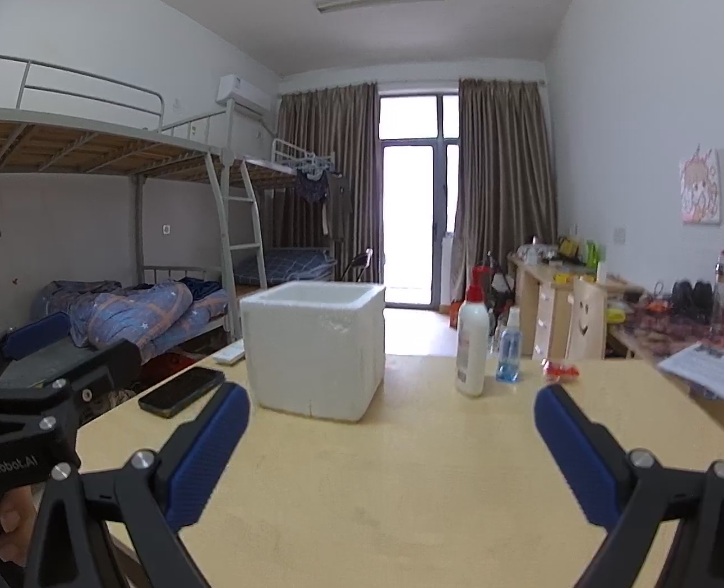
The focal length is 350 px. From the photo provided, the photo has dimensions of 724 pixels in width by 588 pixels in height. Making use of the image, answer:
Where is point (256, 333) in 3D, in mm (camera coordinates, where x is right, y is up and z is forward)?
(-144, -53, 453)

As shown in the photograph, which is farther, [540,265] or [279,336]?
[540,265]

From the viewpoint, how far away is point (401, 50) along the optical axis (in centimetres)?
326.6

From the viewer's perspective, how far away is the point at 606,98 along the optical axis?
1649 millimetres

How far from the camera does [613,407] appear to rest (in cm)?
40.6

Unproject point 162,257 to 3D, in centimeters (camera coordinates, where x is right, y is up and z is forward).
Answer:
(-174.5, 30.9, 262.2)

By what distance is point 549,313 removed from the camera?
165.4cm

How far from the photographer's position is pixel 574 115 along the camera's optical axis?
2.35 metres

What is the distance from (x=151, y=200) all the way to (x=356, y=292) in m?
2.69

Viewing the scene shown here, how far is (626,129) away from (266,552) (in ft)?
7.93

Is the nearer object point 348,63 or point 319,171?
point 319,171

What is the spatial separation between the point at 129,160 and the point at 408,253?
3127 mm

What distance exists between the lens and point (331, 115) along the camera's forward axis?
3.79m

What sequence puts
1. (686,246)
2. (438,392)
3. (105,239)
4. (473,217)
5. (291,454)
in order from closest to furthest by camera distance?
(291,454), (438,392), (686,246), (105,239), (473,217)

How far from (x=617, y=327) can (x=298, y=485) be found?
94.3 cm

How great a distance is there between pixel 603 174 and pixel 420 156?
2290 mm

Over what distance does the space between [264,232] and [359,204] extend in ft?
4.07

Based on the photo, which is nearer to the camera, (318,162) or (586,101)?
(586,101)

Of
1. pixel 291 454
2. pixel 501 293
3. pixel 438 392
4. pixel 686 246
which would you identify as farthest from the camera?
pixel 501 293

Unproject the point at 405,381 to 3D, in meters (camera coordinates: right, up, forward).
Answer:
(0.074, -0.151, 0.577)

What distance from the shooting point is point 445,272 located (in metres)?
3.90

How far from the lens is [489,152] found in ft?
11.01

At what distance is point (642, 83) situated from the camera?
1.12 m
